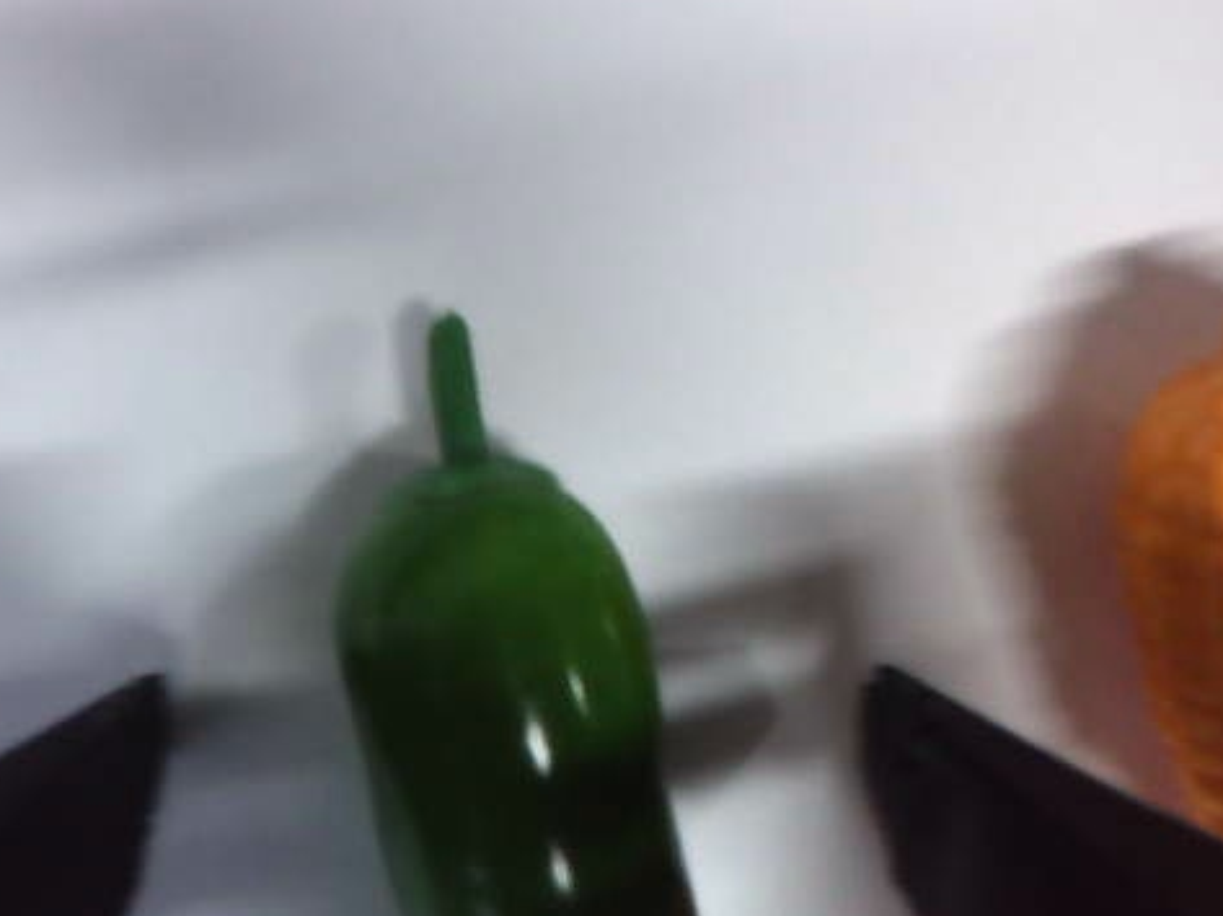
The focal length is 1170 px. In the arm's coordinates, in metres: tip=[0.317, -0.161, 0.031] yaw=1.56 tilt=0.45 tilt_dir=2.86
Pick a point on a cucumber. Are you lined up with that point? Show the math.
Cucumber: pixel (523, 785)
Going straight down, the gripper lands at: (515, 712)
Offset right in the picture: about -0.002 m
Offset up in the picture: about -0.003 m
Picture right, in the arm's axes = (cos(yaw), sin(yaw)) = (cos(1.56), sin(1.56)) = (0.011, 1.000)
Picture up, in the arm's axes = (-sin(yaw), cos(yaw)) = (-1.000, 0.011)
Move = offset right * picture right + offset up * picture up = -0.002 * (0.011, 1.000) + (-0.003) * (-1.000, 0.011) = (0.003, -0.002) m
Goal = tip + move = (0.317, -0.161) + (0.003, -0.002) = (0.320, -0.163) m
Distance to move = sqrt(0.003^2 + (-0.002)^2) = 0.004 m
Lined up (within 0.02 m)? 0.004 < 0.02, so yes
